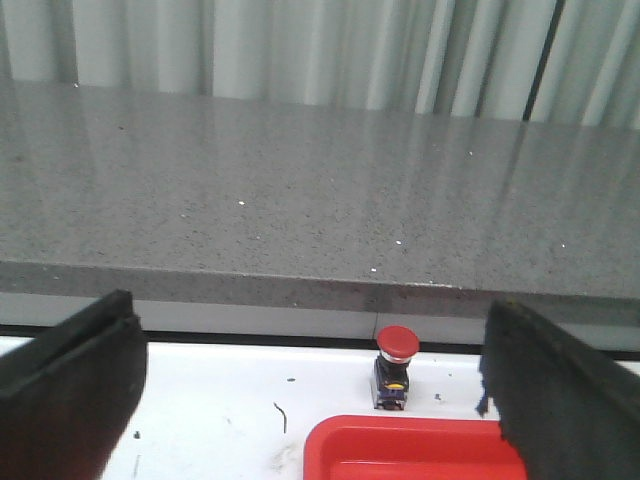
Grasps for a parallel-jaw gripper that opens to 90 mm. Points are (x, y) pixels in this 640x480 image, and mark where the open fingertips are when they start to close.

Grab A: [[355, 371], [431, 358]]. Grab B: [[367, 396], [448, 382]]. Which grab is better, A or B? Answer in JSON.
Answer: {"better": "A", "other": "slips"}

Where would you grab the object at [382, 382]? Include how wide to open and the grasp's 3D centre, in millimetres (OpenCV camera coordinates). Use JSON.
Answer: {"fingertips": [[362, 355], [424, 372]], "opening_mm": 59, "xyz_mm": [68, 138, 464]}

